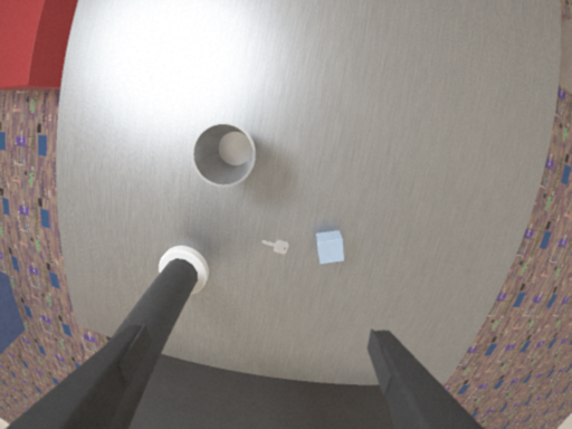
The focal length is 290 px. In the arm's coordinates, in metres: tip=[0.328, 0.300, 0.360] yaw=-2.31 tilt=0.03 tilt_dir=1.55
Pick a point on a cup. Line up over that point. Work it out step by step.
Cup: pixel (222, 154)
Going straight down, the gripper lands at: (281, 172)
Gap right in the picture ≈ -0.091 m
Gap up in the picture ≈ 0.028 m
Picture right, in the arm's axes = (cos(yaw), sin(yaw)) = (cos(-2.31), sin(-2.31)) = (-0.674, -0.739)
Picture up, in the arm's axes = (-sin(yaw), cos(yaw)) = (0.739, -0.674)
Move = gap right * picture right + gap up * picture up = -0.091 * (-0.674, -0.739) + 0.028 * (0.739, -0.674) = (0.082, 0.048) m
Goal = tip + move = (0.328, 0.300) + (0.082, 0.048) = (0.410, 0.348) m
Length of the move = sqrt(0.082^2 + 0.048^2) = 0.095 m
Lined up to begin with (within 0.02 m)? 0.095 >= 0.02, so no
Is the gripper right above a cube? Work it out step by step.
Cube: pixel (330, 247)
Going straight down, the gripper lands at: (281, 172)
Gap right in the picture ≈ 0.075 m
Gap up in the picture ≈ -0.109 m
Picture right, in the arm's axes = (cos(yaw), sin(yaw)) = (cos(-2.31), sin(-2.31)) = (-0.674, -0.739)
Picture up, in the arm's axes = (-sin(yaw), cos(yaw)) = (0.739, -0.674)
Move = gap right * picture right + gap up * picture up = 0.075 * (-0.674, -0.739) + (-0.109) * (0.739, -0.674) = (-0.131, 0.018) m
Goal = tip + move = (0.328, 0.300) + (-0.131, 0.018) = (0.197, 0.318) m
Length of the move = sqrt((-0.131)^2 + 0.018^2) = 0.132 m
Lined up (within 0.02 m)? 0.132 >= 0.02, so no
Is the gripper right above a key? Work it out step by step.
Key: pixel (278, 246)
Going straight down, the gripper lands at: (281, 172)
Gap right in the picture ≈ -0.006 m
Gap up in the picture ≈ -0.123 m
Picture right, in the arm's axes = (cos(yaw), sin(yaw)) = (cos(-2.31), sin(-2.31)) = (-0.674, -0.739)
Picture up, in the arm's axes = (-sin(yaw), cos(yaw)) = (0.739, -0.674)
Move = gap right * picture right + gap up * picture up = -0.006 * (-0.674, -0.739) + (-0.123) * (0.739, -0.674) = (-0.087, 0.087) m
Goal = tip + move = (0.328, 0.300) + (-0.087, 0.087) = (0.241, 0.387) m
Length of the move = sqrt((-0.087)^2 + 0.087^2) = 0.123 m
Lined up (within 0.02 m)? 0.123 >= 0.02, so no
